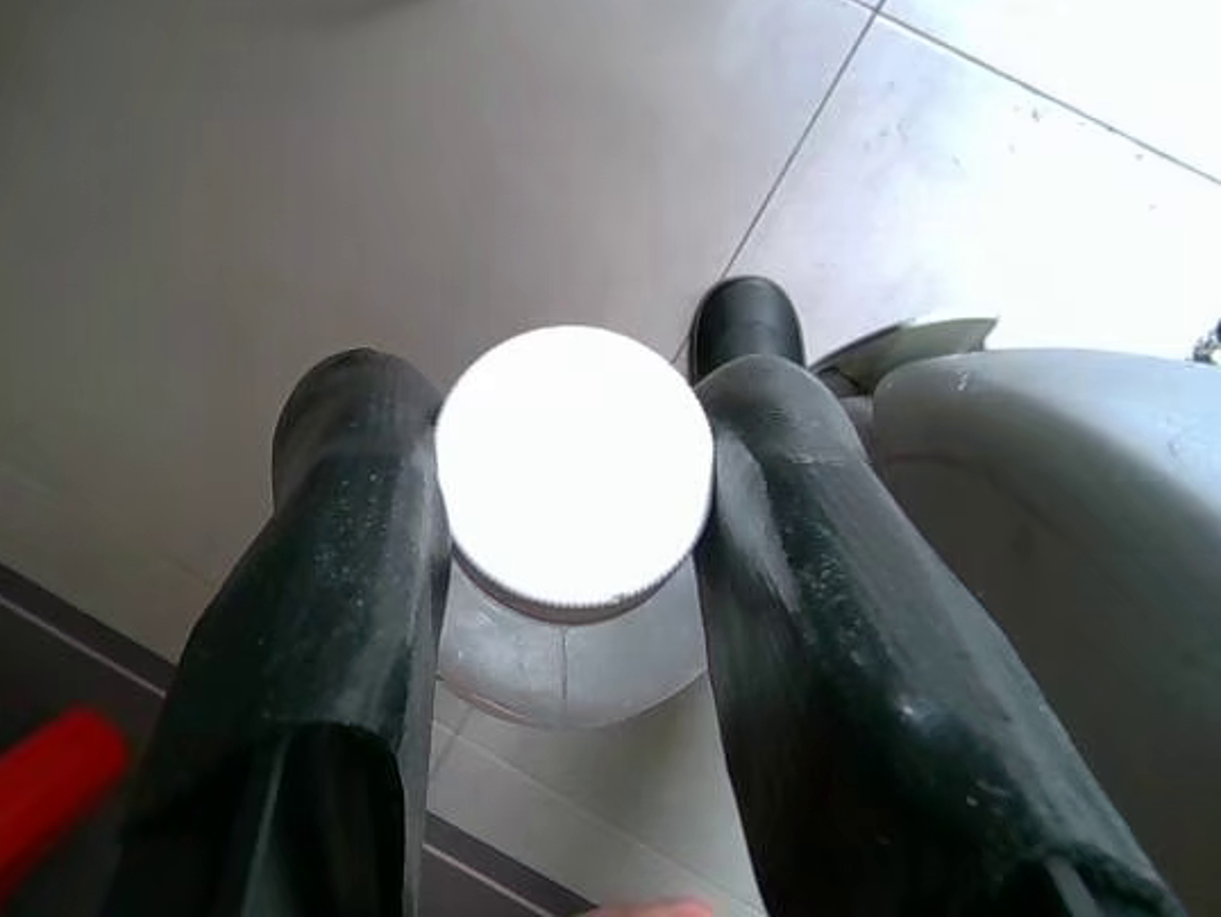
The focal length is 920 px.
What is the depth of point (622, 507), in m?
0.083
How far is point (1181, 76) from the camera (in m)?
0.573
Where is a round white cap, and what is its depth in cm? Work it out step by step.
Position in the image: (573, 439)
Opposite edges: (574, 327), (574, 618)
Apparent size = 618 - 327 = 291 px
Actual size ≈ 2.8 cm
Distance from the camera = focal length · actual size / apparent size = 920 · 2.8 / 291 = 8.9 cm
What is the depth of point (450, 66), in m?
0.640
